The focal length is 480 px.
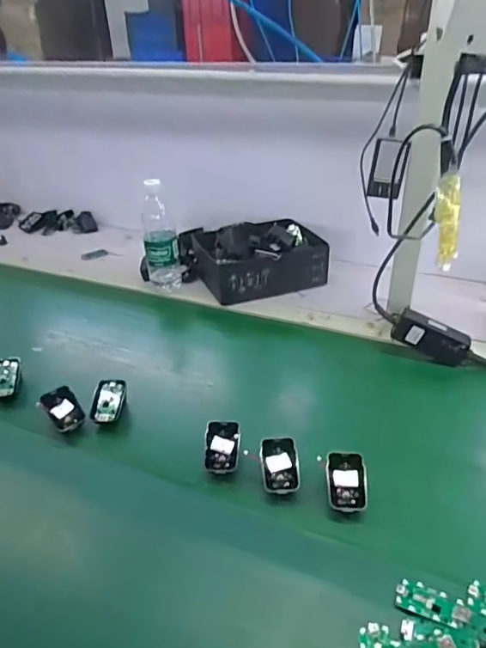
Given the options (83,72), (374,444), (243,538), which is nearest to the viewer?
(243,538)

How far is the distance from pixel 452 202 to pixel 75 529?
2.276 feet

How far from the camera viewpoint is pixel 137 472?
0.797m

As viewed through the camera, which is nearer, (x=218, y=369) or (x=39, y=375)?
(x=39, y=375)

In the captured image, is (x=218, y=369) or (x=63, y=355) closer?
(x=63, y=355)

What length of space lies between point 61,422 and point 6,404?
0.437 feet

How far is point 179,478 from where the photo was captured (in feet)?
2.808

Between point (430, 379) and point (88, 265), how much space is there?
2.738ft

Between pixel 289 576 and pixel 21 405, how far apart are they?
601 millimetres

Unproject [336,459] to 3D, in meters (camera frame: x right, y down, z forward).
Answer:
(0.114, 0.165, 0.585)

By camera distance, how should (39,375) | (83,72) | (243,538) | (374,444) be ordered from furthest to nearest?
1. (83,72)
2. (374,444)
3. (243,538)
4. (39,375)

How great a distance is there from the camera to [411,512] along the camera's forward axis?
98.5 centimetres

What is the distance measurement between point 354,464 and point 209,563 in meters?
0.456

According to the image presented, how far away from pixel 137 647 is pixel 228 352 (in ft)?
1.787

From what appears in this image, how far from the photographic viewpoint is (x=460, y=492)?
958 mm

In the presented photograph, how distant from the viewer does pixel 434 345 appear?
77.1cm

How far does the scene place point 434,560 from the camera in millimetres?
949

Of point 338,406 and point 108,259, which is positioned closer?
point 338,406

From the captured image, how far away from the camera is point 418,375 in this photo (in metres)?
1.001

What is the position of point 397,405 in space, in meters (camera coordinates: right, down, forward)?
(0.326, 0.172, 1.015)

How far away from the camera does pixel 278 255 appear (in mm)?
942

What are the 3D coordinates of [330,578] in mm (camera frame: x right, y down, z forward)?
(173, 506, 953)

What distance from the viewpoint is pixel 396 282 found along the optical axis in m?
0.795
